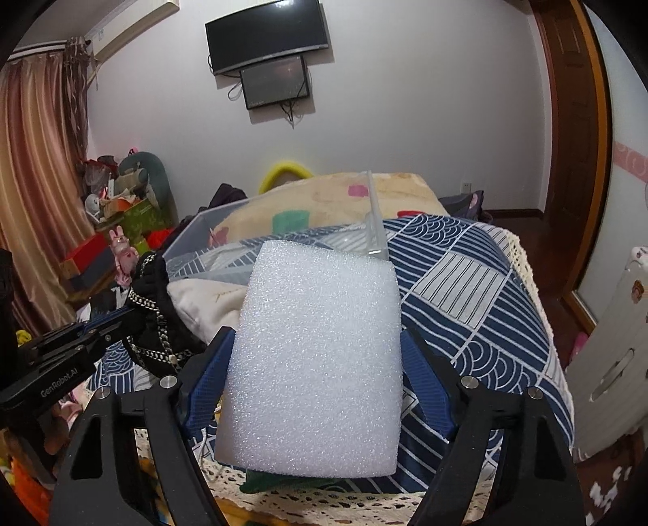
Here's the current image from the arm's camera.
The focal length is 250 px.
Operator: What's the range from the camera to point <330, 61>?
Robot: That's 1.135 m.
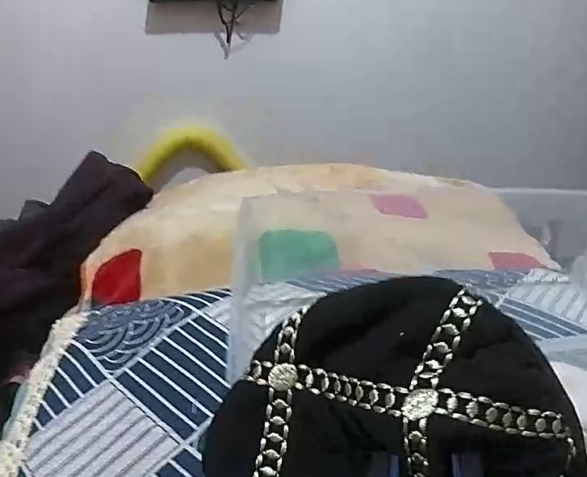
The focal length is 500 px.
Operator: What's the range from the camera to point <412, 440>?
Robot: That's 0.109 m.
